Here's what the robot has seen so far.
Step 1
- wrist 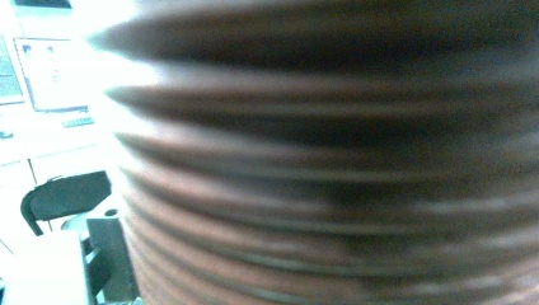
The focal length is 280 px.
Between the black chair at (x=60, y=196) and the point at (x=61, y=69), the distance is three feet.
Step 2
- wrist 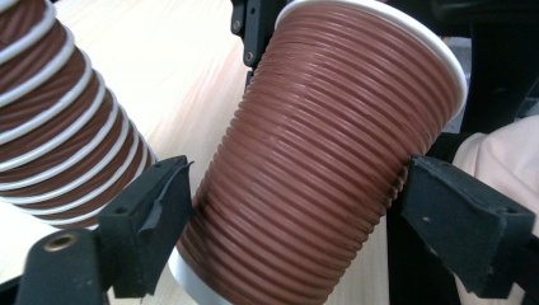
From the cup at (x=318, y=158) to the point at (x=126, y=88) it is one foot.
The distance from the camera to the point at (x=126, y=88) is one foot.
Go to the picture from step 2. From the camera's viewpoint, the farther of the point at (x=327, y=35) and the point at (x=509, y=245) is the point at (x=327, y=35).
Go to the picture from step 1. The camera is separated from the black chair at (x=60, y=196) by three feet.
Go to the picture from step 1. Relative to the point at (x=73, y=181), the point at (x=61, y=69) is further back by two feet.
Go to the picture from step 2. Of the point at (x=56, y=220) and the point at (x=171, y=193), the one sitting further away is the point at (x=56, y=220).
